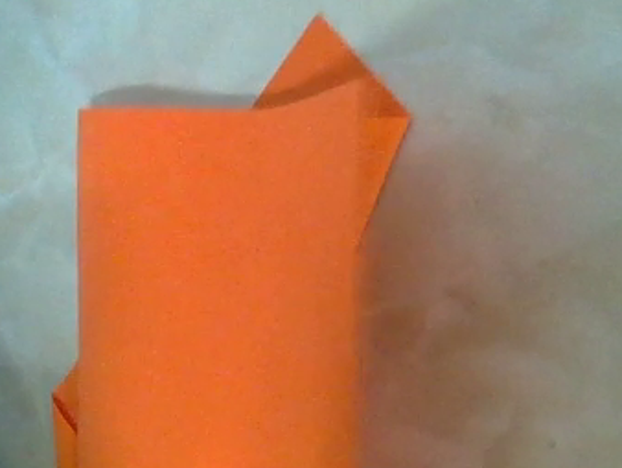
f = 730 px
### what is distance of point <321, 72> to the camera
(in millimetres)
about 114 millimetres

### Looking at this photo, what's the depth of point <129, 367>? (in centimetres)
about 13.8 centimetres

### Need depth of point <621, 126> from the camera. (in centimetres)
about 8.9 centimetres

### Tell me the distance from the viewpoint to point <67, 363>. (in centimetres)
about 15.5 centimetres

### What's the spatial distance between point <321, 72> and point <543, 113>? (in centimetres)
about 3.5 centimetres

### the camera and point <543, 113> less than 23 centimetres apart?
yes

